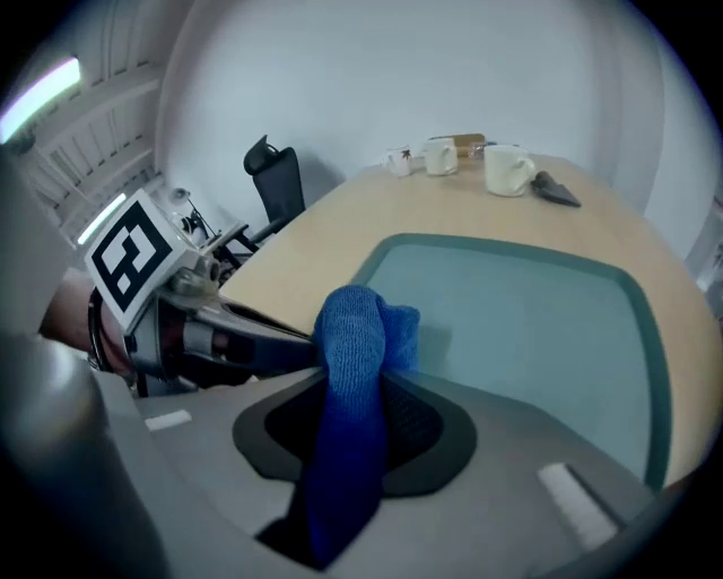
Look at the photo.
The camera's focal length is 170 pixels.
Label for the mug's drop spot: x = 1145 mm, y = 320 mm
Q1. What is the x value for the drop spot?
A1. 1145 mm

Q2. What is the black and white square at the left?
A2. It is a printed square marker with a black and white pattern.

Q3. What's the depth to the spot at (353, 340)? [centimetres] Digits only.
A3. 9.8

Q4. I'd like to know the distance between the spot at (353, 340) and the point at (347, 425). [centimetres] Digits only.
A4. 4.9

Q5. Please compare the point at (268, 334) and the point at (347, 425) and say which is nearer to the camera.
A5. point at (347, 425)

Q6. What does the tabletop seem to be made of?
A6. It seems to be made of light wood or a wood-look laminate.

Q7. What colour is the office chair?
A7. The office chair is black.

